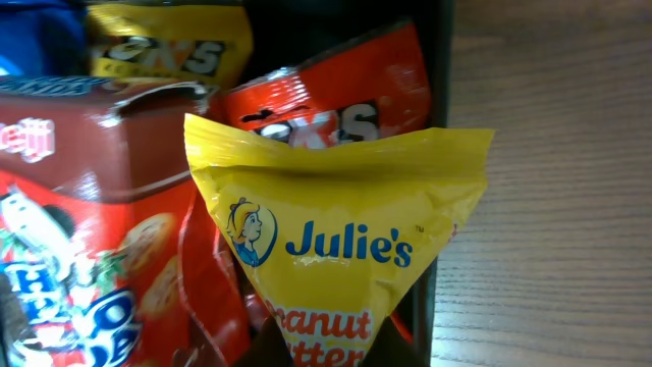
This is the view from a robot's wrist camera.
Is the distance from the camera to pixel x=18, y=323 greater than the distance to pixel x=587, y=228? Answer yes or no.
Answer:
no
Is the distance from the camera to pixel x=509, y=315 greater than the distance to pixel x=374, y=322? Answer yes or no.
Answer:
yes
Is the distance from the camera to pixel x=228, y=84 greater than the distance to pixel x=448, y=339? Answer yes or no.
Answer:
no
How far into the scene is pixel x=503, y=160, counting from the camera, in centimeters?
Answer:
16.1 cm
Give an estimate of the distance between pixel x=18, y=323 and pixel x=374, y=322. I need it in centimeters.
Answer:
11.7 cm
